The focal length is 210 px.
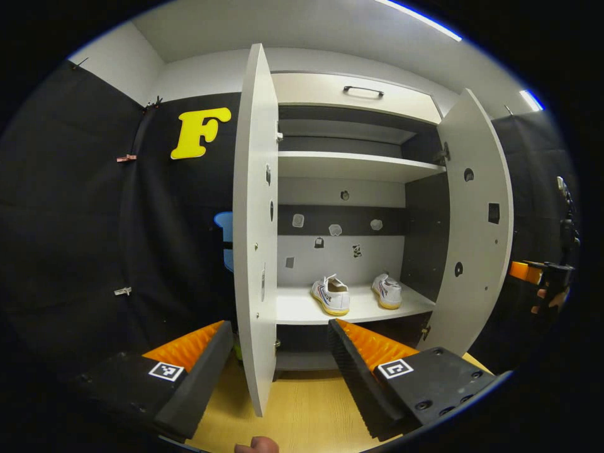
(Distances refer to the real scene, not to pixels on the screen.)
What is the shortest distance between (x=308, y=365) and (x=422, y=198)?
2.254ft

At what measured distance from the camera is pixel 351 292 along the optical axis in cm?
62.5

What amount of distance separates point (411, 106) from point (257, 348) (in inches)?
28.84

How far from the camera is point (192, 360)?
7.5cm

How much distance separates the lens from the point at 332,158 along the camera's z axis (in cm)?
47.1

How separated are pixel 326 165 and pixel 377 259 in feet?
1.470

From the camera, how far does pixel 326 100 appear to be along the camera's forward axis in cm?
42.0

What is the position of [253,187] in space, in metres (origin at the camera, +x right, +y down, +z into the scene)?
(-0.049, -0.045, 0.198)

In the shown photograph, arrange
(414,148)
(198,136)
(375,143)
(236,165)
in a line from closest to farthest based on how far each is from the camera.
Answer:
(236,165) → (414,148) → (375,143) → (198,136)

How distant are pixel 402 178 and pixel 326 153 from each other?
357mm

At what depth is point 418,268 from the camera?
60.1 centimetres

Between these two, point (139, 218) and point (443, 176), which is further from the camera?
point (139, 218)

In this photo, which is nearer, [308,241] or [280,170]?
[280,170]

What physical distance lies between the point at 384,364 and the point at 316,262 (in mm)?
655

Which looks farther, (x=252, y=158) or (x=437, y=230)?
(x=437, y=230)

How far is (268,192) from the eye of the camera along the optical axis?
0.299 m

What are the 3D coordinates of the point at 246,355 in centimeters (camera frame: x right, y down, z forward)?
(-6.1, 17.8, 18.9)

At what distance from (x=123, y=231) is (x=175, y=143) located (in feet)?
1.829

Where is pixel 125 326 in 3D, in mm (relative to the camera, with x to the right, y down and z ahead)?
(-783, 531, 532)

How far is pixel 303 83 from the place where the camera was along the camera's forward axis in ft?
1.357

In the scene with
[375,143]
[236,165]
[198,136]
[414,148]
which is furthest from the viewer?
[198,136]

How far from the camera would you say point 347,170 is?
1.908ft

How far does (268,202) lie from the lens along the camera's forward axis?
0.301 m
